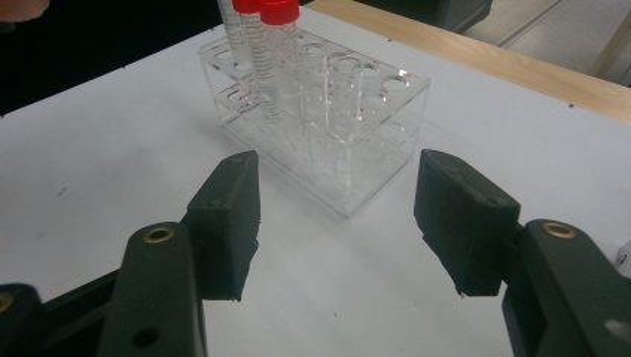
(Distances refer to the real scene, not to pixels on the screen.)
Going straight from the point at (390, 271) to the point at (599, 69) covers 1.535 m.
The distance from the camera to the point at (557, 51) is 1.645 m.
As for the point at (390, 271) and the point at (582, 161), the farther away is the point at (582, 161).
